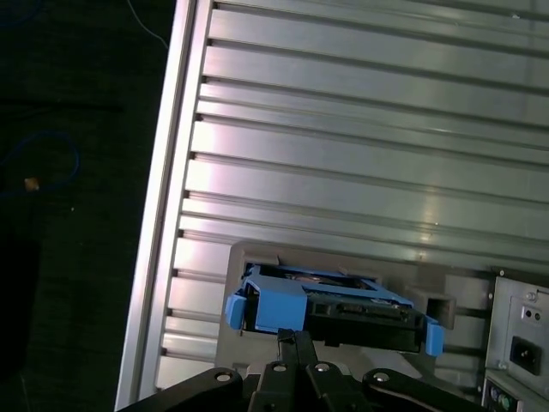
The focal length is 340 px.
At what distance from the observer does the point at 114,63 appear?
3.843ft

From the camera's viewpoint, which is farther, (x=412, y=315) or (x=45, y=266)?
(x=45, y=266)

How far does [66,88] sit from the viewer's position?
1.164 metres

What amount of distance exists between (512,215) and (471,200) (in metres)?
0.046

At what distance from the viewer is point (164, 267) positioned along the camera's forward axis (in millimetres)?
338

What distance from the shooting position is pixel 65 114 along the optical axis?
116.2 cm

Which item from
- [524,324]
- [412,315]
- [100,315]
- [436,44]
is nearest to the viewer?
[412,315]

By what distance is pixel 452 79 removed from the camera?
0.352 meters

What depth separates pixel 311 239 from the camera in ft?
1.127

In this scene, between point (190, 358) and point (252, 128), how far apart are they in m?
0.240

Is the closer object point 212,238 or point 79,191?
point 212,238

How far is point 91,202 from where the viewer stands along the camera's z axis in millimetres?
1152

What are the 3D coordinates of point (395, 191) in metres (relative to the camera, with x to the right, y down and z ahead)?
(0.124, -0.019, 0.347)

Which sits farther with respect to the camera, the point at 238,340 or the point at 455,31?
the point at 455,31

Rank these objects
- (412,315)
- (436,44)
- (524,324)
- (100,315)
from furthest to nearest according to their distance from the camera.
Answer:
1. (100,315)
2. (436,44)
3. (524,324)
4. (412,315)

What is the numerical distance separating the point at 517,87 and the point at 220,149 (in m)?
0.316

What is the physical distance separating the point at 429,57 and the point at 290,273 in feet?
0.867

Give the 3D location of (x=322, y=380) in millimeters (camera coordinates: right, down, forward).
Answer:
(14, 52, 102)

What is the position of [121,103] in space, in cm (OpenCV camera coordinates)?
(-53.1, -36.9, 116.6)

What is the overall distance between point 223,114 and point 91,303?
1058mm

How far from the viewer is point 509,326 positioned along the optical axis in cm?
32.7

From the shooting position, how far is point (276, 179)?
13.57 inches

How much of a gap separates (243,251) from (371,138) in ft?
0.569
